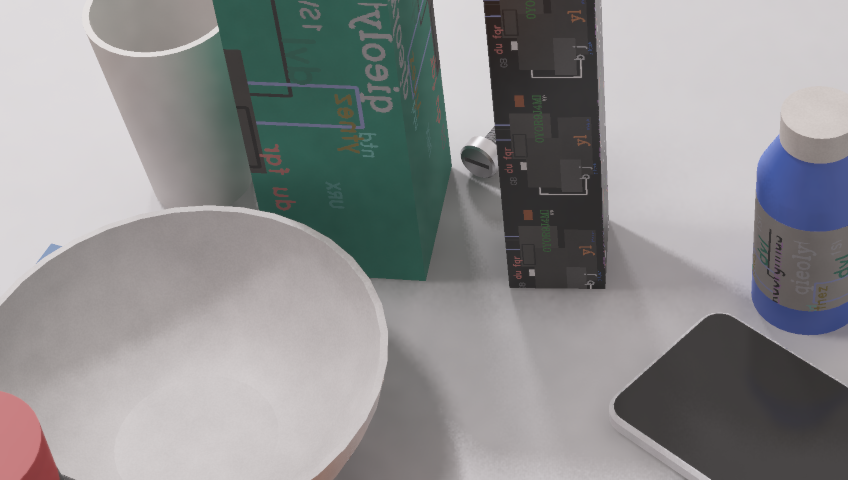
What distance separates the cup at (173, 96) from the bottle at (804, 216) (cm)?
27.0
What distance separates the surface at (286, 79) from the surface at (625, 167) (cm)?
18.7
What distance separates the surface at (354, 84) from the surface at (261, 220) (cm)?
7.7
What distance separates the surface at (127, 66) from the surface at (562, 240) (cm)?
19.7
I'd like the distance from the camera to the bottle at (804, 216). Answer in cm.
72.8
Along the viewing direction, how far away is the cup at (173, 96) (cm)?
79.9
